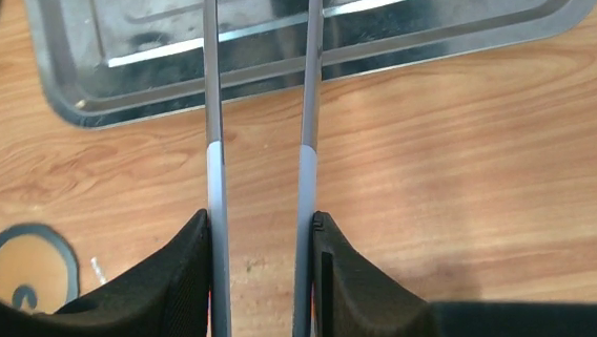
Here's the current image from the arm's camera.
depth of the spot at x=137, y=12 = 295 mm
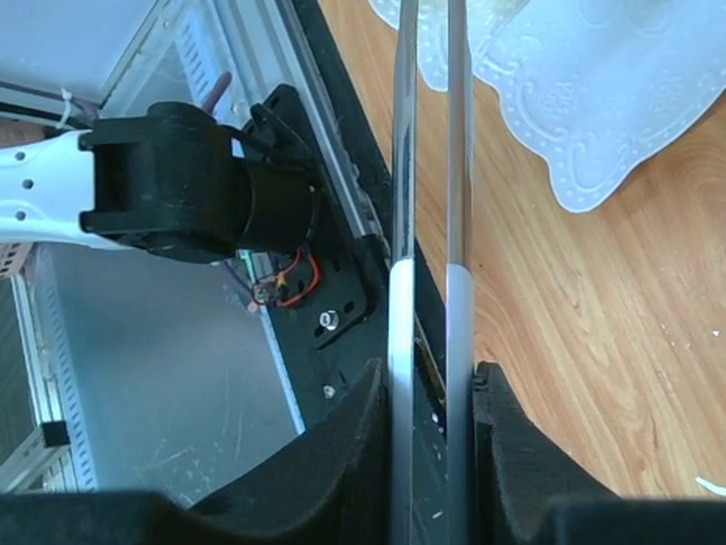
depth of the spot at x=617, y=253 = 332 mm
